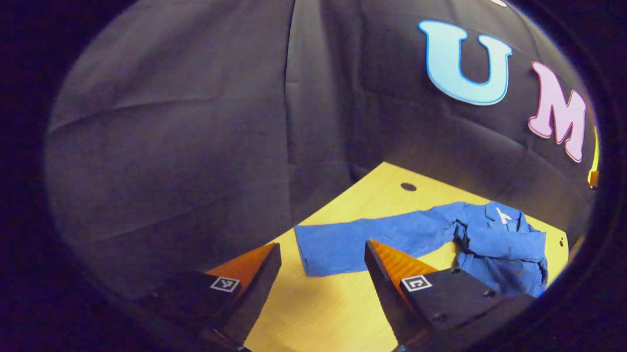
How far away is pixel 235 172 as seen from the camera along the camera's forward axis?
546 millimetres

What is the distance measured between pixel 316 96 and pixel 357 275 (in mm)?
617

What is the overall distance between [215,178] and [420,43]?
79.4 centimetres

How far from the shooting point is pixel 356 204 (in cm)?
42.9

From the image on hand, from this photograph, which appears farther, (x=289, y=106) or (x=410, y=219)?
(x=289, y=106)

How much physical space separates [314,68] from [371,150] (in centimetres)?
39.9

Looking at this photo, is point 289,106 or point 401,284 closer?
point 401,284

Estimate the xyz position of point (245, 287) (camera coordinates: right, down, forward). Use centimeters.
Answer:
(-3.5, 6.4, 7.4)

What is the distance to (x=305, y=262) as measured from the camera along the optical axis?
274 millimetres

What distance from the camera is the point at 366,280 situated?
24.4cm

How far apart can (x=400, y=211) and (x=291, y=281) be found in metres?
0.302

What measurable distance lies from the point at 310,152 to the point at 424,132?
41.8cm

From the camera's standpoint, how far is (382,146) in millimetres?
624

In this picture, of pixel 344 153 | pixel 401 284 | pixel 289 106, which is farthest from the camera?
pixel 344 153

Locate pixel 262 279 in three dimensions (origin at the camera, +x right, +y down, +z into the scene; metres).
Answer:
(-0.031, 0.070, 0.092)

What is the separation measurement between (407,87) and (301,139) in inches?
16.46

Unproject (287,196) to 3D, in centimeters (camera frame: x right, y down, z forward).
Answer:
(-10.2, 8.8, 70.8)

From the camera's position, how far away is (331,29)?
0.477 metres

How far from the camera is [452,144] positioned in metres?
0.465

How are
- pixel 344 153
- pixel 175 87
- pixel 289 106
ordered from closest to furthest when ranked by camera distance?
pixel 175 87 → pixel 289 106 → pixel 344 153

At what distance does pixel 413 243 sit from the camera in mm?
302

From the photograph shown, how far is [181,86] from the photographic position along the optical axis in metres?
0.349
